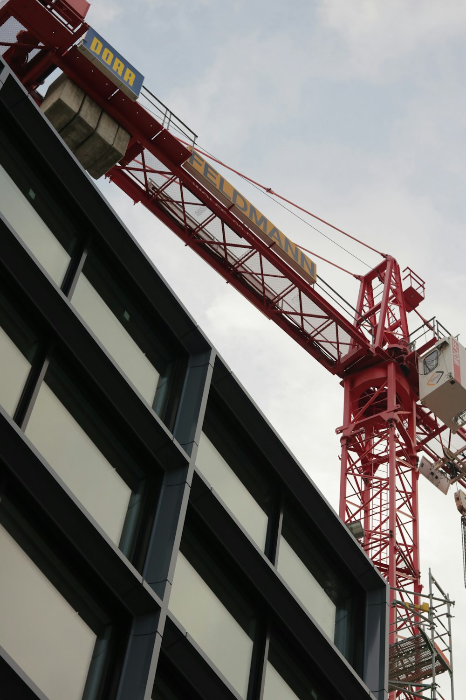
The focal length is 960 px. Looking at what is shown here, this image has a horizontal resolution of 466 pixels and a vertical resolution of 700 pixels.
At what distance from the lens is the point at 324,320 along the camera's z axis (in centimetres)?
4216

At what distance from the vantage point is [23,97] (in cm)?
1603

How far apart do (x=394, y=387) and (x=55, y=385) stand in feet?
93.1

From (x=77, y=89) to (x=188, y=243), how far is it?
9.91 metres

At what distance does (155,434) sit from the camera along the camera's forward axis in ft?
52.9

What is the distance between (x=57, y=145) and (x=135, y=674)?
28.6 feet

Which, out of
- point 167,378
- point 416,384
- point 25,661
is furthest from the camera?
point 416,384

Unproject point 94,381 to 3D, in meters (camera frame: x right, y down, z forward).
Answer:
(-2.25, 0.52, 15.68)

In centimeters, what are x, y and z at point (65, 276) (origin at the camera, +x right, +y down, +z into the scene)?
(-283, -123, 1625)

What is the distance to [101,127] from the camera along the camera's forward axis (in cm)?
2995

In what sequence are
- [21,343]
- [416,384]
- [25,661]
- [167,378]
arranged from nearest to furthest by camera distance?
[25,661] → [21,343] → [167,378] → [416,384]

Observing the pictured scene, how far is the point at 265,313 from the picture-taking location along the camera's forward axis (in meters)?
41.3

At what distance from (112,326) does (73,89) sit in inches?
653

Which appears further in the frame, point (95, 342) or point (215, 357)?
point (215, 357)

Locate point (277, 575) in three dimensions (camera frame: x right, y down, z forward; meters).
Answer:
(0.80, 4.09, 17.53)

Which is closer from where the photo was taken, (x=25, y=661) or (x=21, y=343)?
(x=25, y=661)

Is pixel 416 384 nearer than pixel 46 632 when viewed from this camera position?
No

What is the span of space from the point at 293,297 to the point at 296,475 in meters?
22.4

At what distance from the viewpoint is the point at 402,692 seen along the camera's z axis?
85.9 feet

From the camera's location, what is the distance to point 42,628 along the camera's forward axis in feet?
42.3

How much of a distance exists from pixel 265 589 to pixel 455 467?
2869cm

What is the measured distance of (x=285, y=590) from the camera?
57.9 ft

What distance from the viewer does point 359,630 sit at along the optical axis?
2012cm
